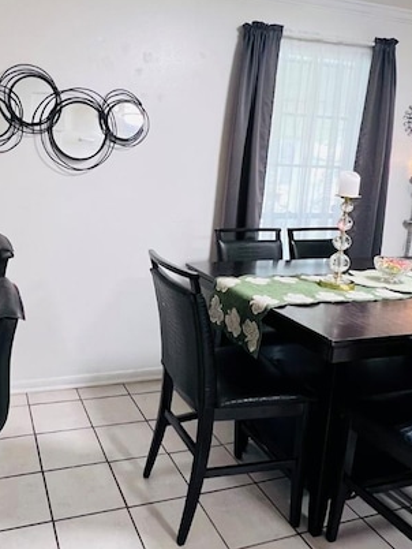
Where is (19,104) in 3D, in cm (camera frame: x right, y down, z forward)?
(-105, -95, 242)

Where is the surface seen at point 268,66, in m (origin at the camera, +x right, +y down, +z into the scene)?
(0.36, -1.33, 3.02)

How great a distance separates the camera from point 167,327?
1.94m

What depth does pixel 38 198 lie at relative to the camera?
2597 millimetres

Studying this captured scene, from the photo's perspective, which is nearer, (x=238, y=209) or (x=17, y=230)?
(x=17, y=230)

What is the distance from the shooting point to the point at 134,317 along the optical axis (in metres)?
3.06

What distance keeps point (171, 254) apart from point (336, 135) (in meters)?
1.52

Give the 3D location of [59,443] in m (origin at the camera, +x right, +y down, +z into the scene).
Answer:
(-0.77, 0.86, 2.31)

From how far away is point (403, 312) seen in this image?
1.99 meters

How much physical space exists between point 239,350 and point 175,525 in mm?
779

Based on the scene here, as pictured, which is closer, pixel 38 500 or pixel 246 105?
pixel 38 500

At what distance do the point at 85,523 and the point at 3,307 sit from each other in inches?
44.8

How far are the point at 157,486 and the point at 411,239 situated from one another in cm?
301

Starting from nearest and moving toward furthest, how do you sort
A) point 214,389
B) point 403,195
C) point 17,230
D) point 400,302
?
1. point 214,389
2. point 400,302
3. point 17,230
4. point 403,195

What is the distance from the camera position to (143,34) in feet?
8.85

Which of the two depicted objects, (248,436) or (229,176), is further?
(229,176)

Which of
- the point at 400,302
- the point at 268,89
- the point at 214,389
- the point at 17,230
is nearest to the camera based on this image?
the point at 214,389

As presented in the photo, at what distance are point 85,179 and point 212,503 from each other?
183 centimetres

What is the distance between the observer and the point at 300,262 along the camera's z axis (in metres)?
2.77

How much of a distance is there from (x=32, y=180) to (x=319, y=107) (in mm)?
2091

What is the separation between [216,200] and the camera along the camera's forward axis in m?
3.18

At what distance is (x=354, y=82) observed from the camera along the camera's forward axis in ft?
11.5

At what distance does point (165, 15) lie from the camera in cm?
274
